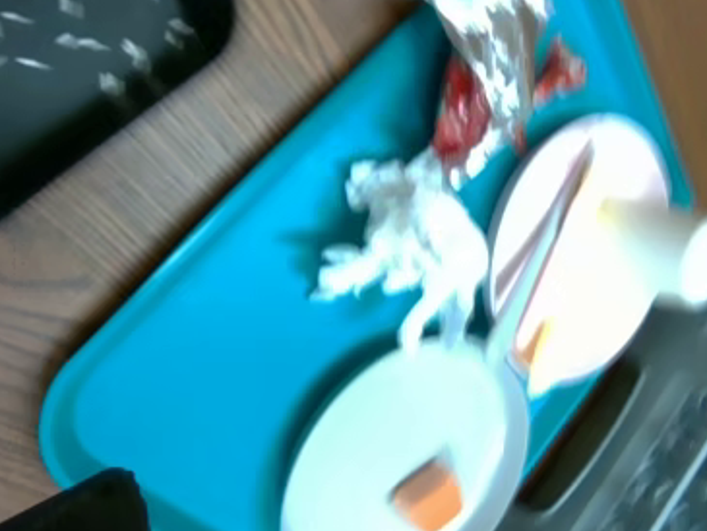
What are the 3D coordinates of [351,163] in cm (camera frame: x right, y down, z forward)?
(0.0, -5.4, 33.7)

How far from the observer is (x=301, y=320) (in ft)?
1.129

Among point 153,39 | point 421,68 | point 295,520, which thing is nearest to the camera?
point 153,39

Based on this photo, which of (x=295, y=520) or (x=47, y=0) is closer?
(x=47, y=0)

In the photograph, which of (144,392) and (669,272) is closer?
(144,392)

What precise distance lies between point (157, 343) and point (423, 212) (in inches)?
5.51

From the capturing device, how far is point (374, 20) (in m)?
0.330

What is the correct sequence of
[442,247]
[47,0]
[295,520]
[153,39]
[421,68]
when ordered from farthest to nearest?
[295,520] > [421,68] > [442,247] > [153,39] > [47,0]

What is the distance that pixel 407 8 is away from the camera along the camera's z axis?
33.7cm

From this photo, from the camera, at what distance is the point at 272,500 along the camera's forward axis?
1.188 ft

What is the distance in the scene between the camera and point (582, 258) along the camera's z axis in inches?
16.67

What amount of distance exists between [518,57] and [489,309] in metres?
0.150

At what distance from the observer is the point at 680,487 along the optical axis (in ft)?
1.335

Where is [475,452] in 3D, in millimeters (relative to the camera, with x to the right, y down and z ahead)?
(86, 131, 431)

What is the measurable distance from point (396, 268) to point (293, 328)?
0.067 m

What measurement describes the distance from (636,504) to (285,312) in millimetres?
287

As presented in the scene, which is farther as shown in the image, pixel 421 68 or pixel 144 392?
pixel 421 68

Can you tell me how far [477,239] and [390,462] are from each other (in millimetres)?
161

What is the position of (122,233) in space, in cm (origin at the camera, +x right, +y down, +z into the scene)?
(-10.0, -1.4, 29.6)

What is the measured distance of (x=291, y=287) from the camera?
337mm

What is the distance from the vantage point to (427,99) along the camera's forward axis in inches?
13.78

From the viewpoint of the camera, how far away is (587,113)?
1.354ft

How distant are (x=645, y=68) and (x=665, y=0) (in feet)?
0.176
